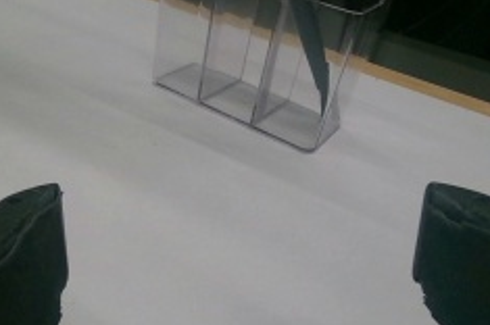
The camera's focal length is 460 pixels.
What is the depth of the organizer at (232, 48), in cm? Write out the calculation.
Physical size ~ 12.9 cm
Opposite edges: (158, 7), (357, 62)
Size in pixels = sqrt((357 - 158)**2 + (62 - 7)**2) = 206 px
Depth = focal length * physical size / size in pixels = 460 * 12.9 / 206 = 28.8 cm
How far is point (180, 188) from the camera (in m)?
0.233
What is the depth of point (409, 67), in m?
1.630
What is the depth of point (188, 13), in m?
0.281
